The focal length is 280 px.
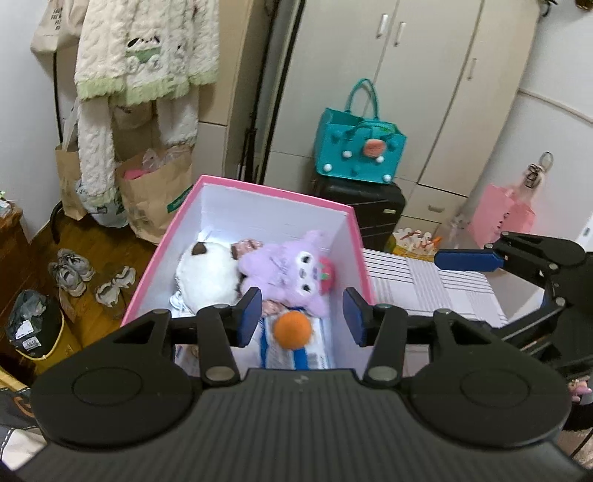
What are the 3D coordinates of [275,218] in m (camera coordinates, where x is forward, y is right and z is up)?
(0.379, -0.032, 0.015)

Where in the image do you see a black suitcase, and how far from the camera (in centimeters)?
(374, 208), 98.6 centimeters

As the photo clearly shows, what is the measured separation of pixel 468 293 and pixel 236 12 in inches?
45.68

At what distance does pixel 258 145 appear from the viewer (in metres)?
1.297

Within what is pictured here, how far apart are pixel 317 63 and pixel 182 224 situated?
83.3 cm

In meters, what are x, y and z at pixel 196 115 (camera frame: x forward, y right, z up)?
(1.036, -0.431, 0.478)

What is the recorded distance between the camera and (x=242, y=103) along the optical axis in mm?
1120

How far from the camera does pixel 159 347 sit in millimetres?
68

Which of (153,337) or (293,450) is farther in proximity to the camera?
(153,337)

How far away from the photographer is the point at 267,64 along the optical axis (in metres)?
1.060

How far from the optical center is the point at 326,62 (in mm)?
854

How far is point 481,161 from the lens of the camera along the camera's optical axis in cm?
111.6

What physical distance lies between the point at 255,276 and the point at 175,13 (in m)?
0.836

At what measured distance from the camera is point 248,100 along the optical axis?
1155 mm

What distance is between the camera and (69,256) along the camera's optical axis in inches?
35.94

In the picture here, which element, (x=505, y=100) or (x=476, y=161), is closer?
(x=505, y=100)

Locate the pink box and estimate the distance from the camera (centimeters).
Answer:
(178, 237), 28.7 centimeters

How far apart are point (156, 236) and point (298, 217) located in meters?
0.851

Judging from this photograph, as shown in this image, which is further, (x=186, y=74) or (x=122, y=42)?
(x=186, y=74)
